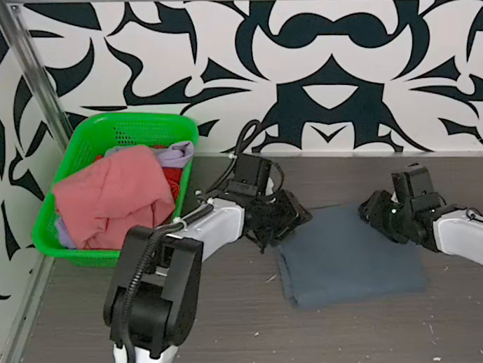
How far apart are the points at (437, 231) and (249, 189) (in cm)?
31.0
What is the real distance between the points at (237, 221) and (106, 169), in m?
0.371
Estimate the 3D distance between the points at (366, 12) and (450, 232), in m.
0.484
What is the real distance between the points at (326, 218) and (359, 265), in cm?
11.5
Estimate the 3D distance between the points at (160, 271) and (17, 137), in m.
0.634
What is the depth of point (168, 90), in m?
1.150
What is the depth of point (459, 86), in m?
1.145
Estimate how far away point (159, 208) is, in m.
0.986
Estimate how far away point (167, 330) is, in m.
0.605
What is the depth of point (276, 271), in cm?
103.0
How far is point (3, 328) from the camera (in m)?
1.014
